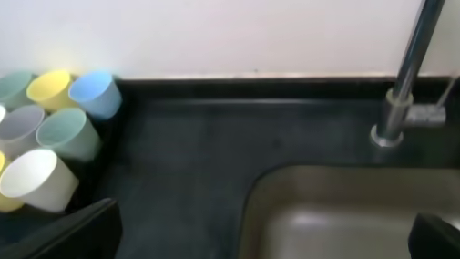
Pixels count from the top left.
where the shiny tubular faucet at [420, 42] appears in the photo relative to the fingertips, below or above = above
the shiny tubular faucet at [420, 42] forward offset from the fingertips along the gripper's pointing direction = 0.276 m
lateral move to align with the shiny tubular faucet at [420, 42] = 0.173 m right
